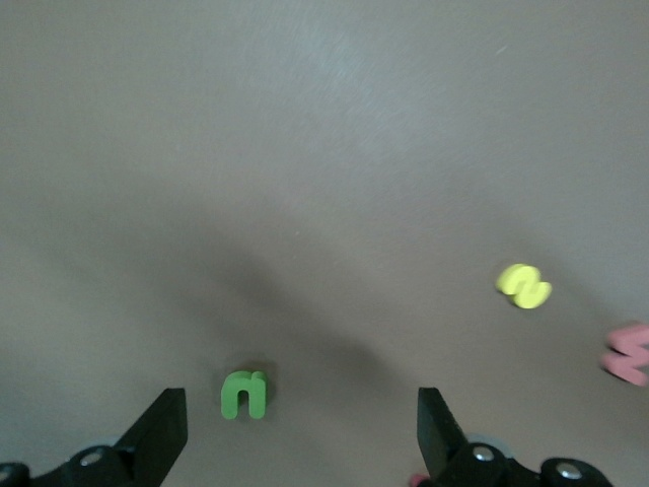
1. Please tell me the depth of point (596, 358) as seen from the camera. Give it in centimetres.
approximately 23.0 centimetres
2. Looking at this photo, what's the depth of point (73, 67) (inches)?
approximately 7.0 inches
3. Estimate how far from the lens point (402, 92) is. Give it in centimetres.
approximately 19.3 centimetres
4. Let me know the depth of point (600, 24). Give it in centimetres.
approximately 19.5 centimetres
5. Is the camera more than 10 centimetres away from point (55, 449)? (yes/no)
yes
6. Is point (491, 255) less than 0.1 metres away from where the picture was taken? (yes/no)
no
